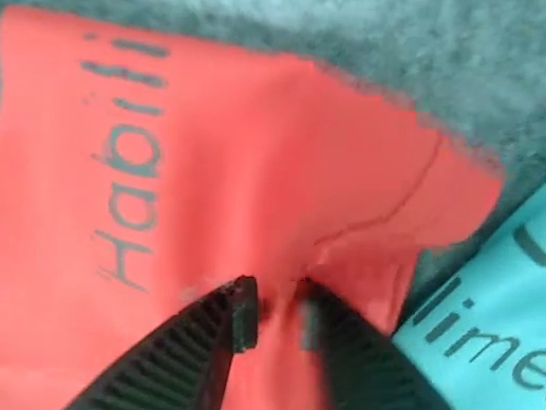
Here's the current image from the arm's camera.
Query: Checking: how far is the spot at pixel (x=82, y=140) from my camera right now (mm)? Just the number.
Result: 114
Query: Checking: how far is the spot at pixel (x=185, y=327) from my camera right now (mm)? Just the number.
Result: 108
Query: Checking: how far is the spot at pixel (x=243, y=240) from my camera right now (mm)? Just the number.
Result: 121
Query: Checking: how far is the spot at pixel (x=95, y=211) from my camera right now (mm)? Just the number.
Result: 123
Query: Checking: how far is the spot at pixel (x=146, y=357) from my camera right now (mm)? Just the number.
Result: 96
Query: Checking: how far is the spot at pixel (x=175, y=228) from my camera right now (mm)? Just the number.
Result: 121
